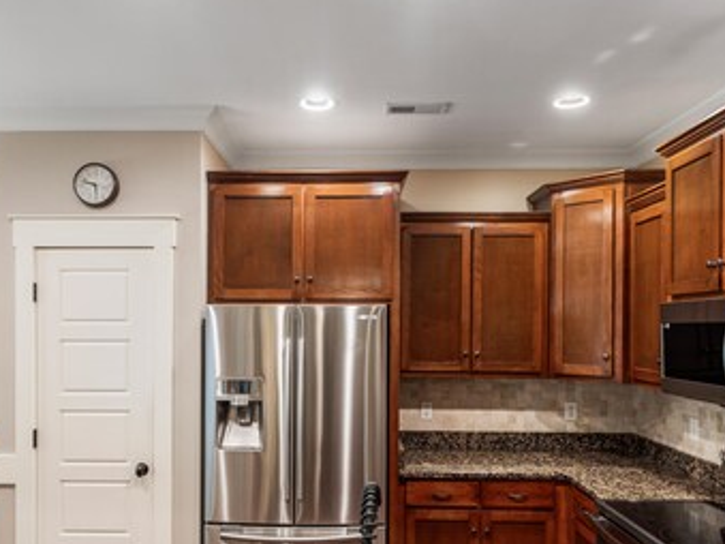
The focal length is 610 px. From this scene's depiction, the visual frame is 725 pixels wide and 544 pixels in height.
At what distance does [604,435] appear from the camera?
12.1 feet

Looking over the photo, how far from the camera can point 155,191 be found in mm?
3028

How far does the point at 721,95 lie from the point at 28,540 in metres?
3.88

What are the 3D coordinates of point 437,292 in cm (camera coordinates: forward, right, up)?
(354, 42, -13)

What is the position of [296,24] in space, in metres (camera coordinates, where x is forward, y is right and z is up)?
(2.23, -0.24, 0.86)

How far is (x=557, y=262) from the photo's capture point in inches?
137

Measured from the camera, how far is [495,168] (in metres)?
3.90

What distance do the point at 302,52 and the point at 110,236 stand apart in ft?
4.36

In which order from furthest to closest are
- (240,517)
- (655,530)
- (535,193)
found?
1. (535,193)
2. (240,517)
3. (655,530)

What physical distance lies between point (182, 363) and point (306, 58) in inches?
59.8

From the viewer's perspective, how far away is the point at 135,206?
9.88 feet

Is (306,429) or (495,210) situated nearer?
(306,429)

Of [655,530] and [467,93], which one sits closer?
[655,530]

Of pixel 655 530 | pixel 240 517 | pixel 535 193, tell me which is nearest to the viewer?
pixel 655 530

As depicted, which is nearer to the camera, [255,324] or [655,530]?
[655,530]

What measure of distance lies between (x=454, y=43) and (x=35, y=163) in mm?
2081

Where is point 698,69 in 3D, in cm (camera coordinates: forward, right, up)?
(269, 137, 82)

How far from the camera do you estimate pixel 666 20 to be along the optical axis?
2268 millimetres

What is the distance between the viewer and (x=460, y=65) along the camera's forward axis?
8.46 ft

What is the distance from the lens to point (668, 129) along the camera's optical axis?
339cm

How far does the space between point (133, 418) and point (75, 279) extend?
75cm

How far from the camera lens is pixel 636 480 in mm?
3003

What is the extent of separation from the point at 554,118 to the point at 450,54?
3.28 ft
